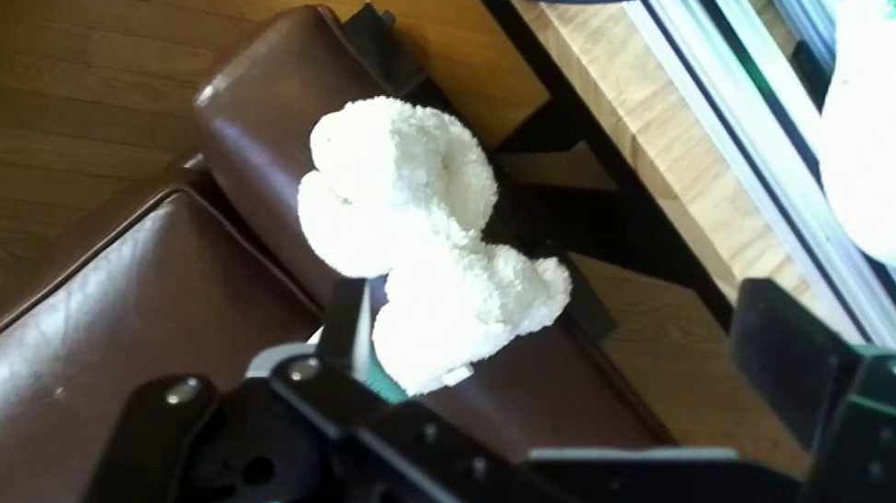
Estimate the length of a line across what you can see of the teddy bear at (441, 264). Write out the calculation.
Real size ≈ 16.0 cm
Endpoints: (346, 106), (495, 353)
Apparent size = sqrt((495 - 346)^2 + (353 - 106)^2) = 288 px
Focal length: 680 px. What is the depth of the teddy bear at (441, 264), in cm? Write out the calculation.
Depth = focal length * real size / apparent size = 680 * 16.0 / 288 = 37.8 cm
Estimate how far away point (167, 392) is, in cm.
10.5
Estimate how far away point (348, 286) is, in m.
0.146
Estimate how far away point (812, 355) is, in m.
0.127
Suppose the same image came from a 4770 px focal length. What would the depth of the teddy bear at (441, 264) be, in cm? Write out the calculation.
Depth = focal length * real size / apparent size = 4770 * 16.0 / 288 = 265.0 cm
